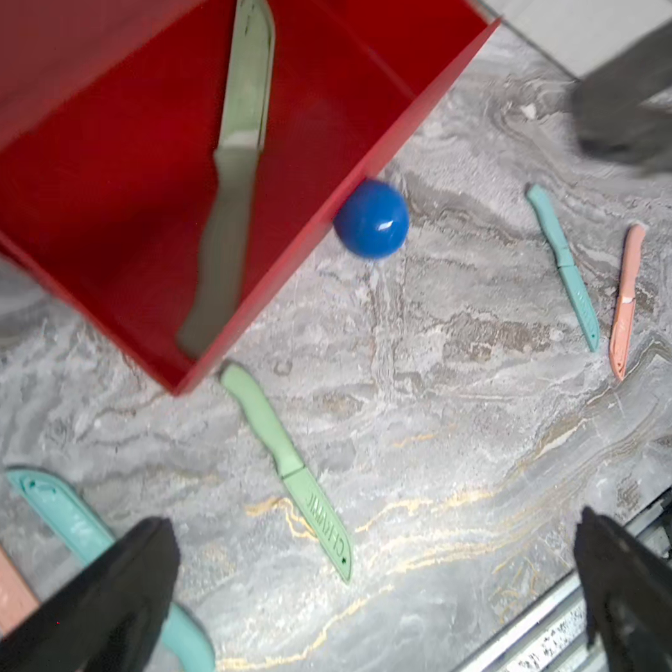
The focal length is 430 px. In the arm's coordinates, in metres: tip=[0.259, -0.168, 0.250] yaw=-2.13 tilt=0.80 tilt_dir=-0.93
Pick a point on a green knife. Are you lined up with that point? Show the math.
Green knife: at (318, 510)
Going straight down, the gripper lands at: (262, 458)
Gap right in the picture ≈ 0.041 m
Gap up in the picture ≈ -0.034 m
Picture right, in the arm's axes = (cos(yaw), sin(yaw)) = (cos(-2.13), sin(-2.13)) = (-0.531, -0.848)
Picture up, in the arm's axes = (-sin(yaw), cos(yaw)) = (0.848, -0.531)
Move = gap right × picture right + gap up × picture up = 0.041 × (-0.531, -0.848) + (-0.034) × (0.848, -0.531) = (-0.051, -0.017) m
Goal = tip + move = (0.259, -0.168) + (-0.051, -0.017) = (0.208, -0.185) m
Distance to move = √((-0.051)² + (-0.017)²) = 0.054 m
Lined up (within 0.02 m)? 0.054 ≥ 0.02, so no
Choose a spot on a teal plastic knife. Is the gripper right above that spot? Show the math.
Teal plastic knife: at (536, 195)
Going straight down, the gripper lands at: (262, 458)
Gap right in the picture ≈ 0.254 m
Gap up in the picture ≈ 0.235 m
Picture right, in the arm's axes = (cos(yaw), sin(yaw)) = (cos(-2.13), sin(-2.13)) = (-0.531, -0.848)
Picture up, in the arm's axes = (-sin(yaw), cos(yaw)) = (0.848, -0.531)
Move = gap right × picture right + gap up × picture up = 0.254 × (-0.531, -0.848) + 0.235 × (0.848, -0.531) = (0.064, -0.340) m
Goal = tip + move = (0.259, -0.168) + (0.064, -0.340) = (0.323, -0.508) m
Distance to move = √(0.064² + (-0.340)²) = 0.346 m
Lined up (within 0.02 m)? 0.346 ≥ 0.02, so no
